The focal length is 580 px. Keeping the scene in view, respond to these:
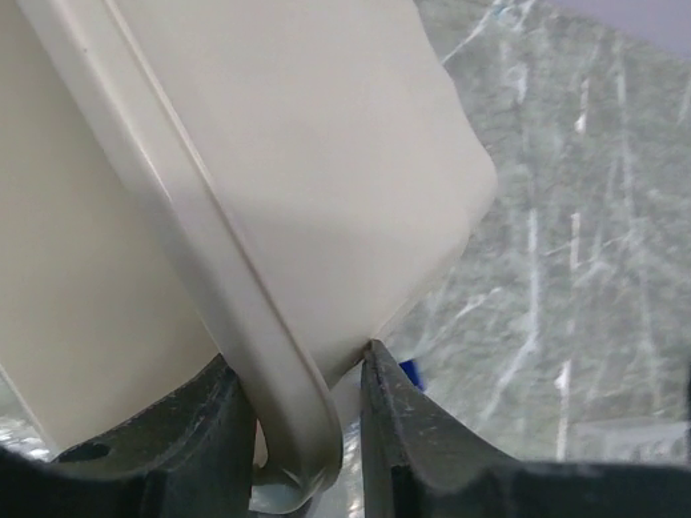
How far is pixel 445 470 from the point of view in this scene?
0.223 feet

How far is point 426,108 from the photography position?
0.195m

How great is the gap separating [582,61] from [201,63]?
1.341ft

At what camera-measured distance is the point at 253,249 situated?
0.117 metres

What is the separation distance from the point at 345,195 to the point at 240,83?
38 millimetres

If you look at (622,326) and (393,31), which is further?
(622,326)

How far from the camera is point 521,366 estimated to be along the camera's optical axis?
399 millimetres

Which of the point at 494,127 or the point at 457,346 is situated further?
the point at 494,127

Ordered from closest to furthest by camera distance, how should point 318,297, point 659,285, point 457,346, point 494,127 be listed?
point 318,297, point 457,346, point 494,127, point 659,285

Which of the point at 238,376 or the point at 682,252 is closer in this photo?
the point at 238,376

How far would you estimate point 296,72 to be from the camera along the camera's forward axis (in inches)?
5.98

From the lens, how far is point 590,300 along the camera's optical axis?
1.411ft

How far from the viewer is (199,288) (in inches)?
4.43

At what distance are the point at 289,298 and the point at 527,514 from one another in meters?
0.095

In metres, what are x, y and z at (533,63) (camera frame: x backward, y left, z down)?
(-0.437, -0.140, -0.146)

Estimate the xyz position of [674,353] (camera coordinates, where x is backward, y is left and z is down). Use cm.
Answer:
(-45.7, -26.2, 7.6)

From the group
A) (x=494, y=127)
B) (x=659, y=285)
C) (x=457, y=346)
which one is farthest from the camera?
(x=659, y=285)

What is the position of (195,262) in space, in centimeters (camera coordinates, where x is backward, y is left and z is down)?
(-11.1, 2.9, 0.1)

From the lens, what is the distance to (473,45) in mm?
418

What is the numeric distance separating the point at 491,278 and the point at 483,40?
0.173m

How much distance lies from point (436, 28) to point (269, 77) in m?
0.298

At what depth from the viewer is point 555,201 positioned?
42.9 centimetres

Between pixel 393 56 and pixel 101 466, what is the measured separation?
15.8cm
